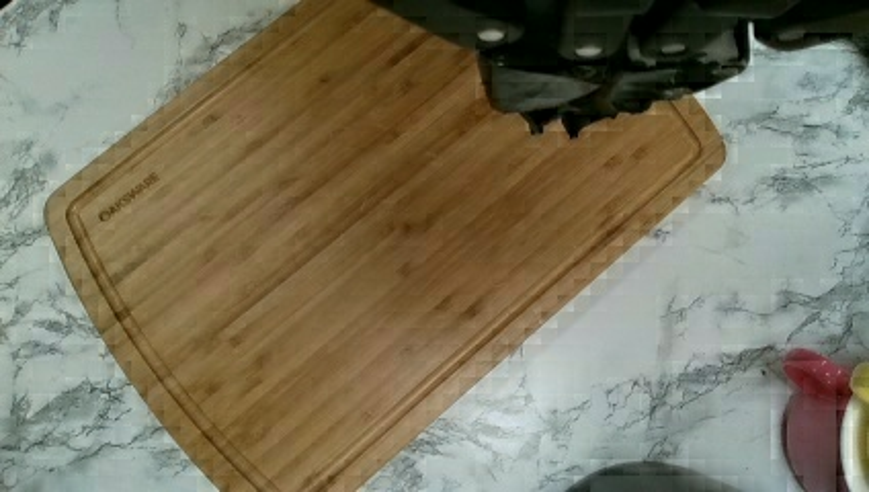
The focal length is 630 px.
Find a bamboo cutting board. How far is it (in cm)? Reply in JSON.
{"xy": [359, 255], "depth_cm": 43.4}
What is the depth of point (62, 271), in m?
0.446
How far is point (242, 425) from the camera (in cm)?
41.6
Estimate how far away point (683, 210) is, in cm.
44.7
